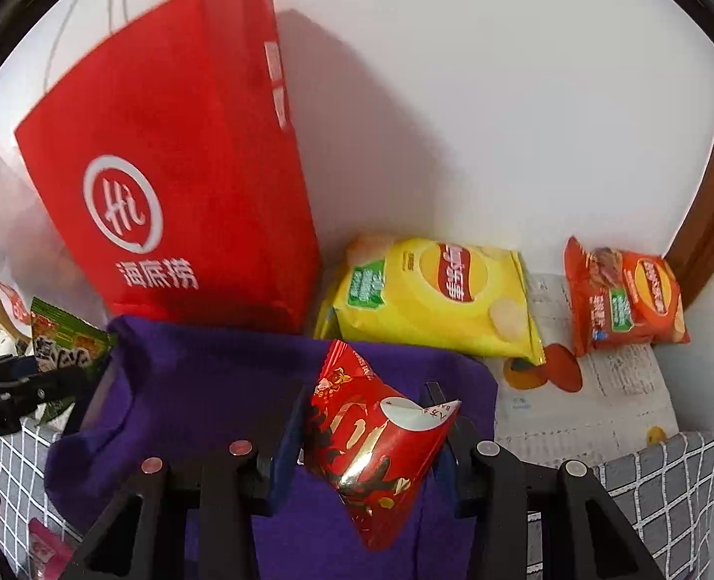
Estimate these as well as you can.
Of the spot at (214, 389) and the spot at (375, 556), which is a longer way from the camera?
spot at (214, 389)
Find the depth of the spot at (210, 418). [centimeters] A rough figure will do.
21
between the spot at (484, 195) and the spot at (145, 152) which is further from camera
spot at (484, 195)
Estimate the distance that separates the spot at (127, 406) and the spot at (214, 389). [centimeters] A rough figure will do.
10
